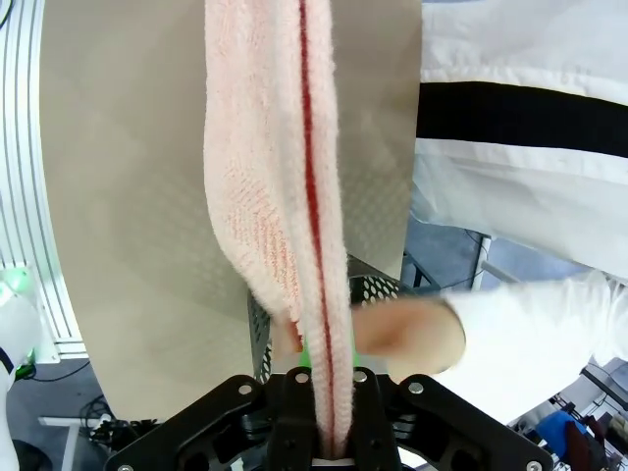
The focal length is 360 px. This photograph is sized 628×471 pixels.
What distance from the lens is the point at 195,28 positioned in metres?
0.410

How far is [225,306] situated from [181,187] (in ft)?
0.694

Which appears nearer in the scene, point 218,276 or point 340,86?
point 340,86

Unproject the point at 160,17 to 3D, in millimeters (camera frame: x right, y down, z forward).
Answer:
(-212, -309, 387)

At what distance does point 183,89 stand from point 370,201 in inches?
13.57

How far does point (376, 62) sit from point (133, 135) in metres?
0.381

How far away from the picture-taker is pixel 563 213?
36.7 cm

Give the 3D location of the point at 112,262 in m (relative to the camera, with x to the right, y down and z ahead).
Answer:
(-0.313, 0.032, 0.488)

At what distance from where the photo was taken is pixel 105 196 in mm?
452

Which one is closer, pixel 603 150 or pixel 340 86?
pixel 603 150

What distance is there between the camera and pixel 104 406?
4.949ft

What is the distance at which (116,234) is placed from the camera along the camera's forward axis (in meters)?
0.477

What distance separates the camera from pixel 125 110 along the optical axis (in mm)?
421

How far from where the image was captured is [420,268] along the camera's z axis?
158.6 cm

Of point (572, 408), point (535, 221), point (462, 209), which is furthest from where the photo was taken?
point (572, 408)

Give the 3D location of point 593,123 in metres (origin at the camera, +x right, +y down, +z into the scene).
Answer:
(0.312, -0.133, 0.293)

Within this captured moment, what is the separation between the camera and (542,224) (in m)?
0.407

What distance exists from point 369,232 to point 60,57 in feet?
1.879

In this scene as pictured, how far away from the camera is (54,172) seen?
0.412 meters

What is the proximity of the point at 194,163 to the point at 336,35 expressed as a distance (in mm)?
284

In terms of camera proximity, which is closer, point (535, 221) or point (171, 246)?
point (535, 221)

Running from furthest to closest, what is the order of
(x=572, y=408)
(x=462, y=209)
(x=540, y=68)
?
(x=572, y=408)
(x=462, y=209)
(x=540, y=68)

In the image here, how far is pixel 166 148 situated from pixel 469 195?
456mm
